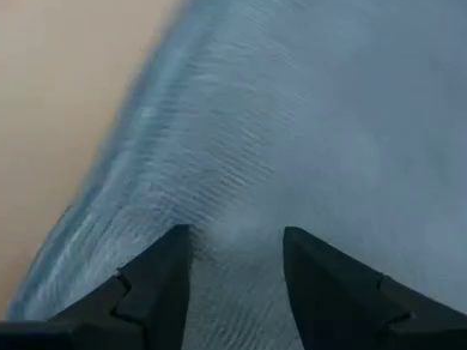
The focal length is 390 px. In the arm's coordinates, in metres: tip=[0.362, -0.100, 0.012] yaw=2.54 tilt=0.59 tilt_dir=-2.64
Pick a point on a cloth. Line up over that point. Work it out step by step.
Cloth: at (351, 110)
Going straight down, the gripper lands at: (233, 243)
Gap right in the image ~ 0.040 m
Gap up in the image ~ 0.042 m
Image right, in the arm's axes = (cos(yaw), sin(yaw)) = (cos(2.54), sin(2.54)) = (-0.824, 0.566)
Image up, in the arm's axes = (-sin(yaw), cos(yaw)) = (-0.566, -0.824)
Move = gap right * image right + gap up * image up = 0.040 * (-0.824, 0.566) + 0.042 * (-0.566, -0.824) = (-0.057, -0.012) m
Target = tip + move = (0.362, -0.100) + (-0.057, -0.012) = (0.305, -0.112) m
Length of the move = sqrt((-0.057)**2 + (-0.012)**2) = 0.058 m
Lined up to begin with (within 0.02 m)? 0.058 >= 0.02, so no
